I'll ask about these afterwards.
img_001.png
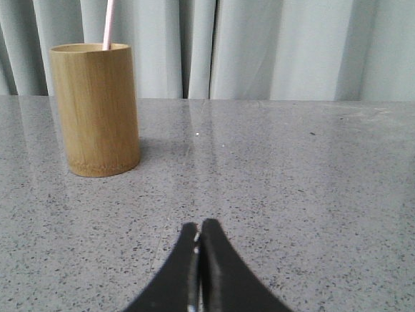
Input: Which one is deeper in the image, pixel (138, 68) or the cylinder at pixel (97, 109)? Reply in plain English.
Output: In this photo, of the cylinder at pixel (97, 109) and pixel (138, 68), the more distant one is pixel (138, 68).
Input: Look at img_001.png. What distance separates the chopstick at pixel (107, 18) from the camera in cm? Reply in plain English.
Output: The range from the camera to the chopstick at pixel (107, 18) is 37.7cm.
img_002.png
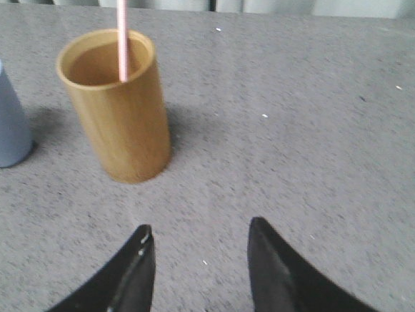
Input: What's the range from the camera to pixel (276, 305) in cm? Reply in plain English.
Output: Pixel (276, 305) appears at a camera distance of 8.1cm.
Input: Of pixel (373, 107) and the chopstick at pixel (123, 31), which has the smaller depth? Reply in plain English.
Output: Depth-wise, of pixel (373, 107) and the chopstick at pixel (123, 31), the nearer is the chopstick at pixel (123, 31).
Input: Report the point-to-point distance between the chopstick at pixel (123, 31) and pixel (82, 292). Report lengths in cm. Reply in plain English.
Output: The 3D distance between the chopstick at pixel (123, 31) and pixel (82, 292) comes to 27.1cm.
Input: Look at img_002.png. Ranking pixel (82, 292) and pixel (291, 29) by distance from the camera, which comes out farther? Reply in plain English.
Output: Between pixel (82, 292) and pixel (291, 29), the one lying at greater depth is pixel (291, 29).
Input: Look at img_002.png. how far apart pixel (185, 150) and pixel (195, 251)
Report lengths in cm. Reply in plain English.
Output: Straight-line distance, pixel (185, 150) to pixel (195, 251): 11.8cm.
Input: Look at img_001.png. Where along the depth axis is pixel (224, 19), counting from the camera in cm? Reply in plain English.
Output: Pixel (224, 19) is at a depth of 62.3cm.
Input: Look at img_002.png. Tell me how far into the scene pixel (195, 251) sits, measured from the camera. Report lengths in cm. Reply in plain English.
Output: Measured from the camera, pixel (195, 251) is 31.6cm away.
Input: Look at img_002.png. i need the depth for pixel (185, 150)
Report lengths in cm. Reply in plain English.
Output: Pixel (185, 150) has a depth from the camera of 39.0cm.
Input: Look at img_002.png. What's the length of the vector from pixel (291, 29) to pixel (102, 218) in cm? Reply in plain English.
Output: The distance separating pixel (291, 29) and pixel (102, 218) is roughly 39.3cm.
